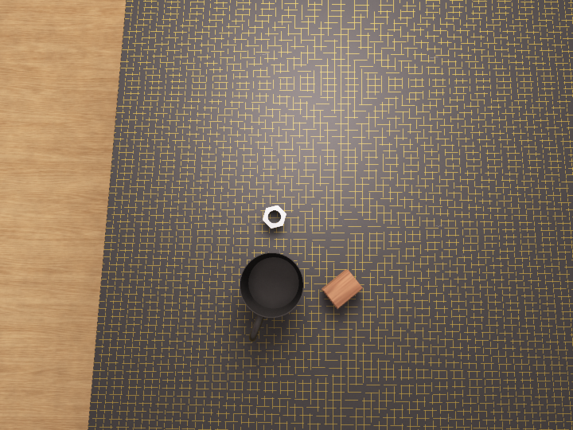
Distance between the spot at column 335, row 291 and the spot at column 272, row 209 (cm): 15.2
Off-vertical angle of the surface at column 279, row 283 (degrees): 90
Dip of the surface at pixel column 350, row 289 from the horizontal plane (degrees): 0
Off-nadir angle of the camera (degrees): 8
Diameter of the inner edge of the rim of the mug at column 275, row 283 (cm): 8.4
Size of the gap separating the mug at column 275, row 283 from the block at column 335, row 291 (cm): 3.1
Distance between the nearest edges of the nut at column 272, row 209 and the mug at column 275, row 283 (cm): 4.0
